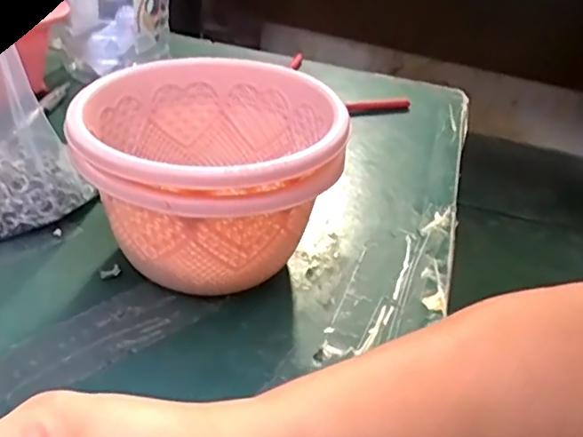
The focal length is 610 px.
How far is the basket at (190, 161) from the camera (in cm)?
35.6
